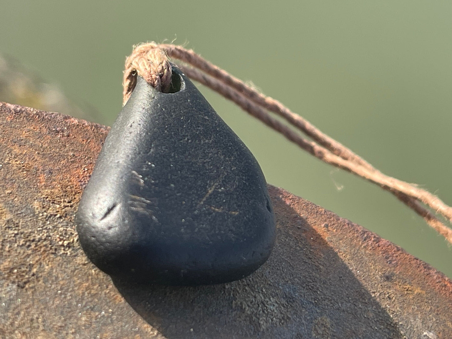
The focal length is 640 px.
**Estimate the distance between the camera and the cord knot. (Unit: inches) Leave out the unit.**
3.5

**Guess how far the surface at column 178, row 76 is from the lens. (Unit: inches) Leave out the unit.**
3.6

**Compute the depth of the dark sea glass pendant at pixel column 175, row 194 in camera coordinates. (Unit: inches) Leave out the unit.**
3.1

